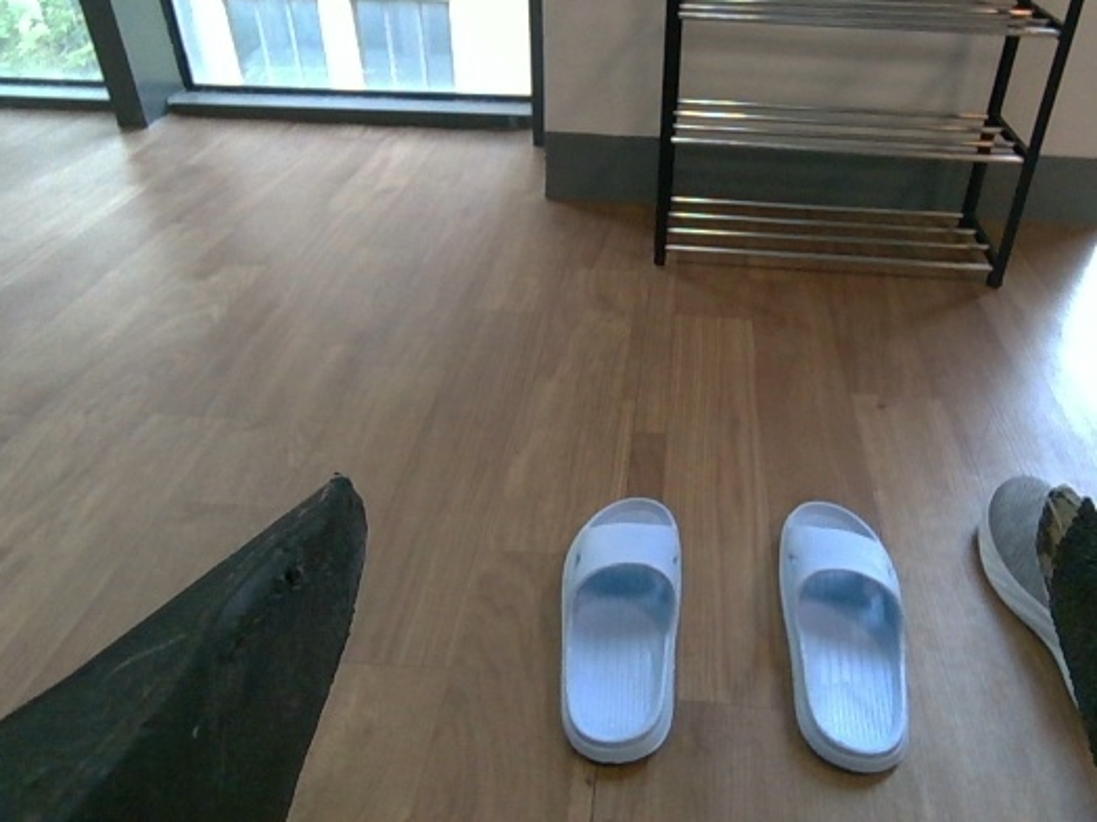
the slides @ (625,622) - width:
9.1 cm.
